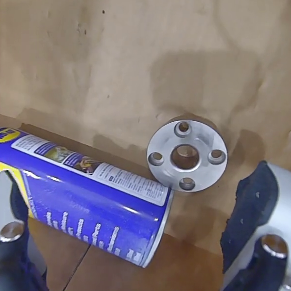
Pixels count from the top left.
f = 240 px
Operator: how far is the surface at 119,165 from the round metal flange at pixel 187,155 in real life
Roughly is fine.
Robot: 6 cm
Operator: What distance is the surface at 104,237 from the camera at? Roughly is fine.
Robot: 16 cm
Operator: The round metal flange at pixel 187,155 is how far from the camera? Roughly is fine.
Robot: 19 cm
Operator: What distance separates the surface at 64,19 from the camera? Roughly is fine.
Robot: 18 cm
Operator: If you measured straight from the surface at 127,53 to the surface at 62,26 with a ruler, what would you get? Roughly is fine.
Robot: 6 cm
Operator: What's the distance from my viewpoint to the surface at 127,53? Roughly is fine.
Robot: 18 cm
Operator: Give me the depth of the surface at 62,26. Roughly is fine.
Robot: 18 cm
